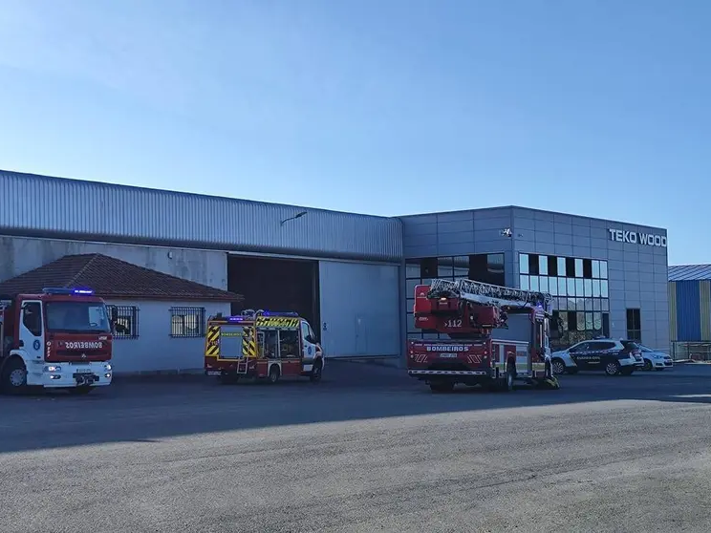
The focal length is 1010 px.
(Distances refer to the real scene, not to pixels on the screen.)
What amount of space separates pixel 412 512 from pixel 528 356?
22.5 metres

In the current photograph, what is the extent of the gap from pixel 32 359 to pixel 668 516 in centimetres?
1957

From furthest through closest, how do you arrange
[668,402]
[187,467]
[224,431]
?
[668,402] > [224,431] > [187,467]

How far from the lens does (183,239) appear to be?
4182 centimetres

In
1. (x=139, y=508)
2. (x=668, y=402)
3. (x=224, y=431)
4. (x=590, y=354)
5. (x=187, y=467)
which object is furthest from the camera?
(x=590, y=354)

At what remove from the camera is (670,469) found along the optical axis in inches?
496

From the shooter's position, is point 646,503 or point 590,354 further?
point 590,354

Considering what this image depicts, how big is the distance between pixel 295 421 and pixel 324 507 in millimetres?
8659

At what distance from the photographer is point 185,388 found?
30.5 m

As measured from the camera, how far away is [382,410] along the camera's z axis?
70.1ft

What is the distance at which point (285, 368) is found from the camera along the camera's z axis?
3409 centimetres

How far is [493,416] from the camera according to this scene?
19.9m

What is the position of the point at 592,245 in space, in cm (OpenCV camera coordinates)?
(1302, -113, 5597)

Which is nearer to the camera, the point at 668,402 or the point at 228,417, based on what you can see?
the point at 228,417

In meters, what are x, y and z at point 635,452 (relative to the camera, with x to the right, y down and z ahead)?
(3.88, 2.58, 14.17)

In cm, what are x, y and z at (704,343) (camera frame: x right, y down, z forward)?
(2734, 603, 8022)

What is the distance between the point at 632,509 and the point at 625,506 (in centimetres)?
14

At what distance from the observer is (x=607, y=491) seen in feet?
35.7

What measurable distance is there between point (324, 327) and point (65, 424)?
99.2ft

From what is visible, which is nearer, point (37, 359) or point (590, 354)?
point (37, 359)

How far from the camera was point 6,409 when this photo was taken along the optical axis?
2119 cm

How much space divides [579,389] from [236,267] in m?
21.9

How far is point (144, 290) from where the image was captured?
3618 centimetres
